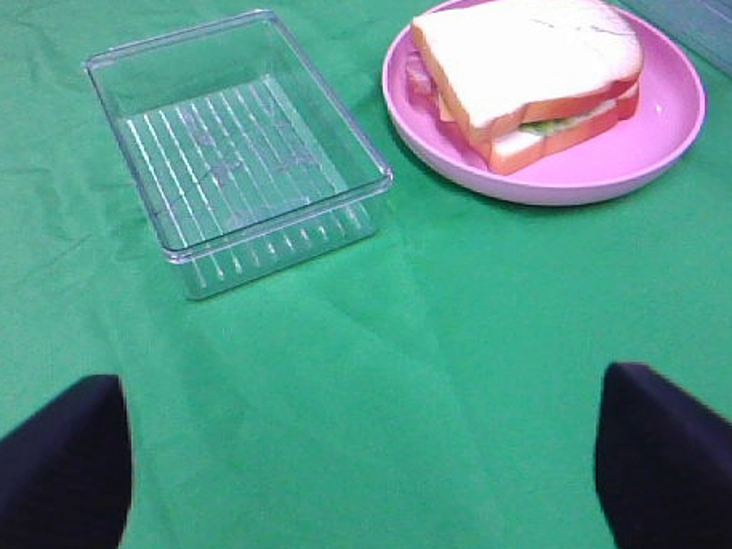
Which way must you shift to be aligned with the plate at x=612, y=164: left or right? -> right
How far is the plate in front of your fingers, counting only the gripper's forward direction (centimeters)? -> 38.5
